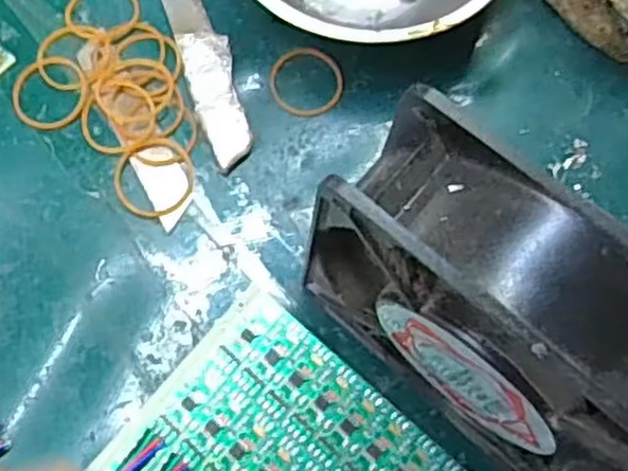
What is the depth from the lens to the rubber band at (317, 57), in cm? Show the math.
Edges: (268, 82), (344, 82)
Real size across the line of sight ≈ 3.4 cm
Size in the image = 344 - 268 = 76 px
Focal length ≈ 750 px
Depth = focal length * real size / size in the image = 750 * 3.4 / 76 = 33.6 cm
